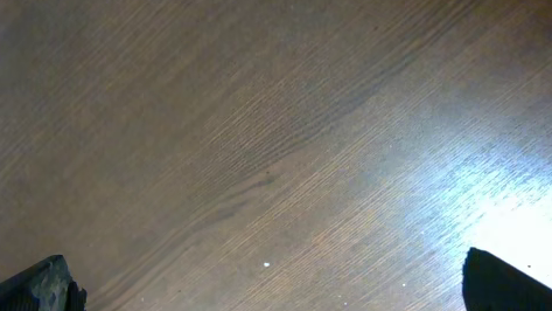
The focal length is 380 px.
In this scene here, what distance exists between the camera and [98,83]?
34.2cm

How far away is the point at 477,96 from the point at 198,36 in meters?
0.255

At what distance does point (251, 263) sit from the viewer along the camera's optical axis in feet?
1.219

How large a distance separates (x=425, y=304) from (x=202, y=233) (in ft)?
0.739

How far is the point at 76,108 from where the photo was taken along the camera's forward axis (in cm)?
34.6

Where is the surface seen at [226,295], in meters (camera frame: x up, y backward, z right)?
(-0.137, -0.377, -0.049)

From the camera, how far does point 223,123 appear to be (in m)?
0.349

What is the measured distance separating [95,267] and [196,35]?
0.249m

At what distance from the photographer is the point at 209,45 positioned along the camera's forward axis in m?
0.337

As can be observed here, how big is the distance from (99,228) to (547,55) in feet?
1.447

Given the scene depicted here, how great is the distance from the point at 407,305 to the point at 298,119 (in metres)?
0.209

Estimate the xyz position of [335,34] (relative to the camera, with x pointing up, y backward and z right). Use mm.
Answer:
(107, -335, 52)

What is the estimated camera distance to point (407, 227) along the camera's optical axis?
36.5cm

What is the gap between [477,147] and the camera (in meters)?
0.353

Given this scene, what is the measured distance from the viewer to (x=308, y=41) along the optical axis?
1.104 ft

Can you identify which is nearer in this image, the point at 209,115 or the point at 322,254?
the point at 209,115

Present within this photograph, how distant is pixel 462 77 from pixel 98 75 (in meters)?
0.331

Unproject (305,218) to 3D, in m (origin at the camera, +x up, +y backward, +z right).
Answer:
(-0.059, -0.364, 0.027)

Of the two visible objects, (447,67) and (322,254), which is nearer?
(447,67)

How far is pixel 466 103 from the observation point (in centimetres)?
34.6

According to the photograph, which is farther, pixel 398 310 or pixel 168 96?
pixel 398 310
